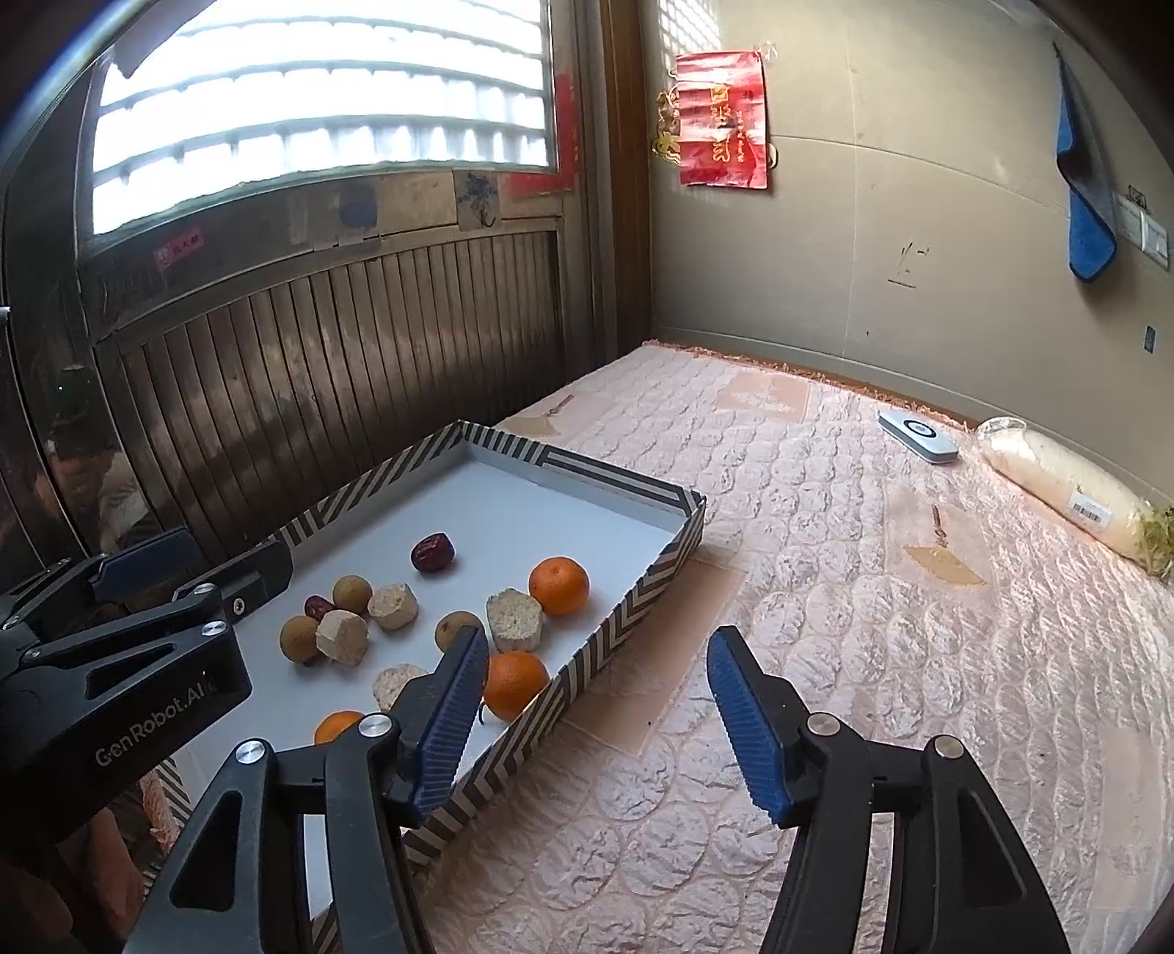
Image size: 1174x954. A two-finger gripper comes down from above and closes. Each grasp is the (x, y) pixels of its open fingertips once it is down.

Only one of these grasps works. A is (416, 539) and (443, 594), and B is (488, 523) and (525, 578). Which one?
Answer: A

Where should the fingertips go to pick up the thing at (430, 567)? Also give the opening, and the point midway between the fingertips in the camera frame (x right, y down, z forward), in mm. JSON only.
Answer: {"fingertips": [[412, 540], [464, 586]], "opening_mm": 64, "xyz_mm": [-96, 25, 273]}

